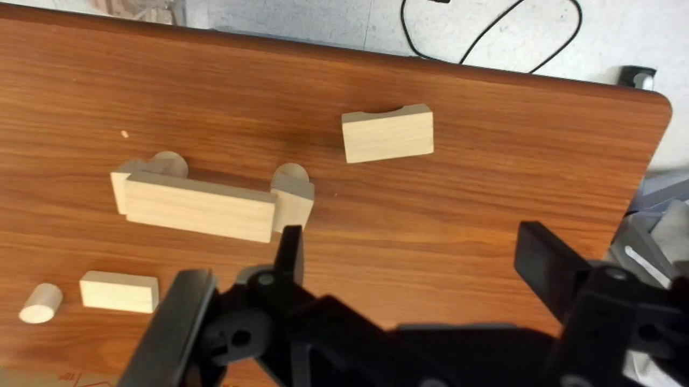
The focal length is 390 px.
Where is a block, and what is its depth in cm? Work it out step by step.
Position in the image: (391, 135)
Opposite edges: (343, 139), (433, 127)
Size in pixels = sqrt((433 - 343)^2 + (139 - 127)^2) = 91 px
True size ≈ 6.3 cm
Depth = focal length * true size / size in pixels = 390 * 6.3 / 91 = 27.0 cm
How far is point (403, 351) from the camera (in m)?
0.08
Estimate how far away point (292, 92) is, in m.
0.31
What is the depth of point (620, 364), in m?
0.07
